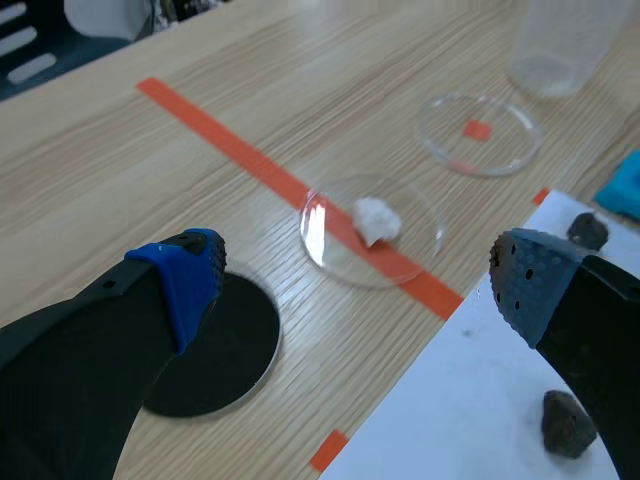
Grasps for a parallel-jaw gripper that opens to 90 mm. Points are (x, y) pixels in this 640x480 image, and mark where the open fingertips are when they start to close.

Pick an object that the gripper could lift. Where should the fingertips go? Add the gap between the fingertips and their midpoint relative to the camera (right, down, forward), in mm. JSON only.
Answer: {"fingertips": [[334, 217], [416, 231]], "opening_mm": 52, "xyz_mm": [32, -15, 250]}

